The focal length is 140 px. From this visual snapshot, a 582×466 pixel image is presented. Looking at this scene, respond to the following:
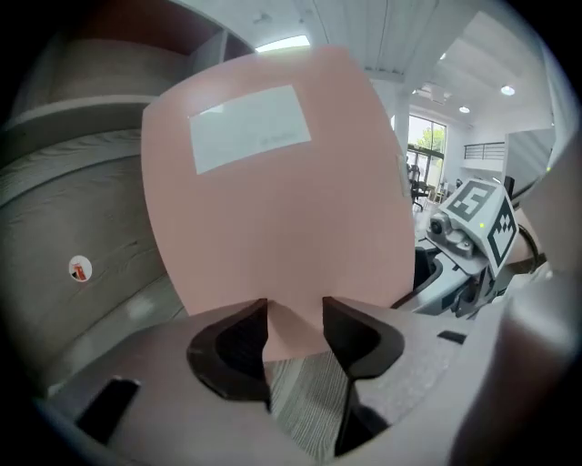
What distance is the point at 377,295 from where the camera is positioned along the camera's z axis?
0.10 meters

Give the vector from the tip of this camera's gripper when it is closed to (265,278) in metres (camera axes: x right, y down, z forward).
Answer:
(-0.027, -0.019, -0.014)

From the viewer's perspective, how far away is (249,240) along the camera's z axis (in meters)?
0.09

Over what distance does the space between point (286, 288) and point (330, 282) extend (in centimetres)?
3.3

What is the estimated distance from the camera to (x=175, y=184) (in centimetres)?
8.2

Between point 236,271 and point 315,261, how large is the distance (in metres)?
0.06

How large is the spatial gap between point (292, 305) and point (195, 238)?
0.09 m

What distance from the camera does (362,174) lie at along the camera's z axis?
89 mm

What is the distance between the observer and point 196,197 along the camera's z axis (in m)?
0.09

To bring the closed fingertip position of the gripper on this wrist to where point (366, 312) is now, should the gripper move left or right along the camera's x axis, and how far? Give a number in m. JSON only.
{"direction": "right", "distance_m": 0.030}

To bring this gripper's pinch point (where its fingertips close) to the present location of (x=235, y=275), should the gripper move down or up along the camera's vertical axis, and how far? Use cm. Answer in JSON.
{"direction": "up", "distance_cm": 2.0}

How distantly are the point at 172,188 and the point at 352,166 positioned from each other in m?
0.14

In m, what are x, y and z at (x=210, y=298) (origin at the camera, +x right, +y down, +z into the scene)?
(-0.068, 0.056, 0.098)

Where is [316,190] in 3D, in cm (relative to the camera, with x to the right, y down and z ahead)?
(1.6, -2.8, 9.1)

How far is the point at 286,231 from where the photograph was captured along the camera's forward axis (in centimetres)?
9.3

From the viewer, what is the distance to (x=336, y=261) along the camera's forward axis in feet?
0.32

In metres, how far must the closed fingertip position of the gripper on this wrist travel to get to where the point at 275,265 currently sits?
0.04

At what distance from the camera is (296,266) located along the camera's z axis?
3.77 inches

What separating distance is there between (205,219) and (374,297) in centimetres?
15.1

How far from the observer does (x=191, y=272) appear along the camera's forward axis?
3.77 inches

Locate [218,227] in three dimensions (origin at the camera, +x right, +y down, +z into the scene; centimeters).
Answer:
(-5.2, -0.3, 9.0)

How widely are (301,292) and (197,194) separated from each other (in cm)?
10.4
